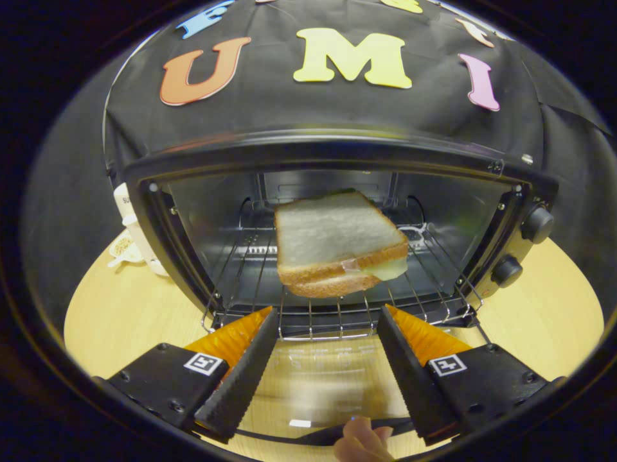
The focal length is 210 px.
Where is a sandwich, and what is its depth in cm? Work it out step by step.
Pixel: (342, 244)
Edge pixels: (277, 256), (400, 231)
Size in pixels = sqrt((400 - 277)^2 + (256 - 231)^2) = 126 px
True size: about 10.0 cm
Depth = focal length * true size / size in pixels = 210 * 10.0 / 126 = 16.7 cm
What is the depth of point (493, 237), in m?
0.14
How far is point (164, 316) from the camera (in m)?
0.19
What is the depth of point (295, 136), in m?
0.08
